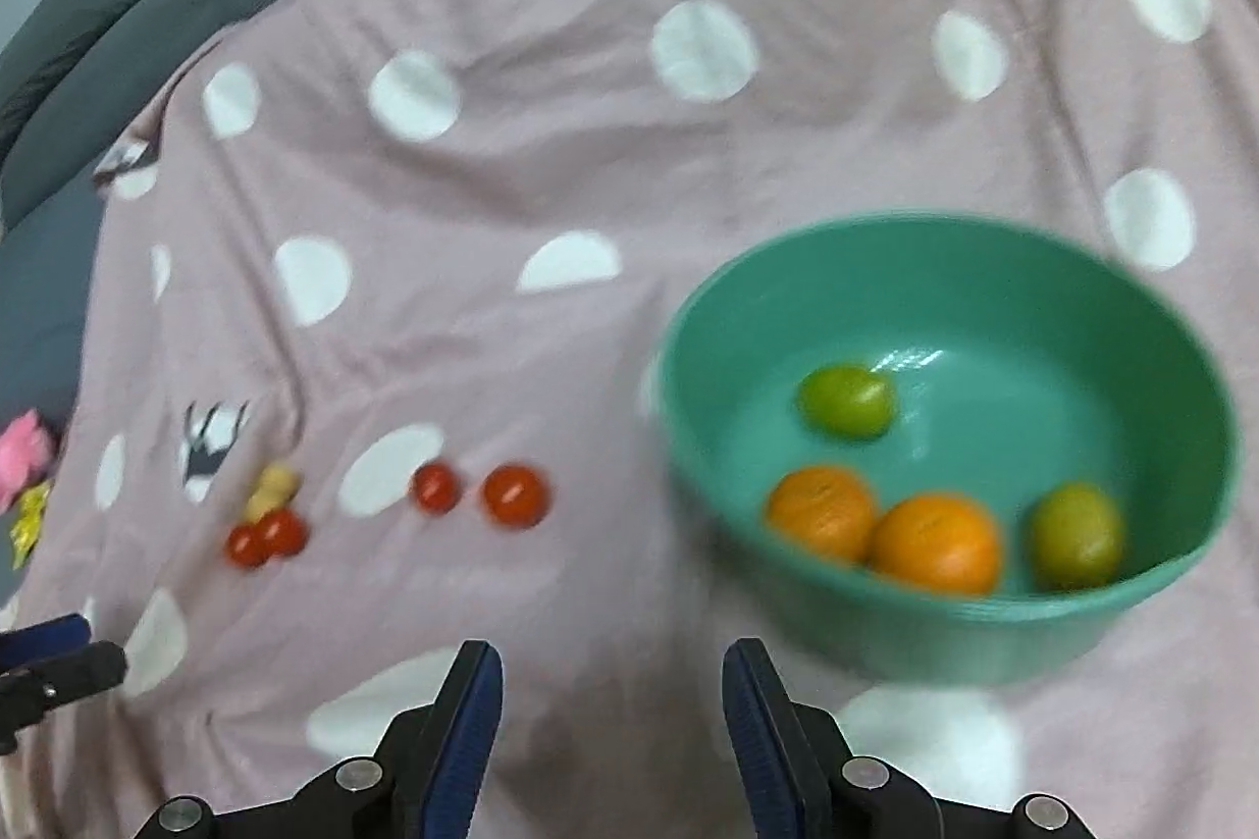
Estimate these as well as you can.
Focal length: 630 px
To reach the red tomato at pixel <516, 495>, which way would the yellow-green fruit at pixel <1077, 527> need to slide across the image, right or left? left
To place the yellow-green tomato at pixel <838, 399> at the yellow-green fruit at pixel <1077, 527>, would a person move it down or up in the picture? down
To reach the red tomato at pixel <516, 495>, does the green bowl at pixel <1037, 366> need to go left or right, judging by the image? left
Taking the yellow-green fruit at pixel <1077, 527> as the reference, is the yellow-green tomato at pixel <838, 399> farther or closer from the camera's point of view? farther
